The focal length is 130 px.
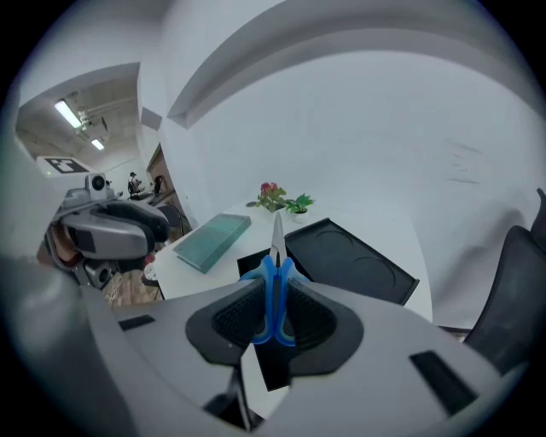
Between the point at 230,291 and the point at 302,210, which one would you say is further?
the point at 302,210

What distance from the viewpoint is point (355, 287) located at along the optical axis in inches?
6.63

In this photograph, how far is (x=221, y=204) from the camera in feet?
3.558

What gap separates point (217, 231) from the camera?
41.7 centimetres

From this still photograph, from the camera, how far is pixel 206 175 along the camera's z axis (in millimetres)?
1012

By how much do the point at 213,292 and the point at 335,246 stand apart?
0.243 metres

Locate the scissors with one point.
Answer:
[275, 288]

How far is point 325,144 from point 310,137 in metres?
0.061

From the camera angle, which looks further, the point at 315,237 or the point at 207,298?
the point at 315,237

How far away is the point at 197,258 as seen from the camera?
1.033 feet

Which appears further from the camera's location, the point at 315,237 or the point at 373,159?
the point at 373,159

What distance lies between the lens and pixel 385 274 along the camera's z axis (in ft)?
0.553

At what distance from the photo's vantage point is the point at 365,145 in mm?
334

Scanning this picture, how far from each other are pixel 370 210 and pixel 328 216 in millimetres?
164

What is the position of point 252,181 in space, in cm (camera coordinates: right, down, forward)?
(-12.9, -19.7, 72.1)

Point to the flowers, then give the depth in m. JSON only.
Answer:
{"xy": [279, 199], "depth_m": 0.411}

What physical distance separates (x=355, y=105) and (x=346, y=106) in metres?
0.027

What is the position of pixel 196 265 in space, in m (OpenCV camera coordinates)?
(-0.204, 0.131, 0.296)

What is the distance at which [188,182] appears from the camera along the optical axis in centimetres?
105.3
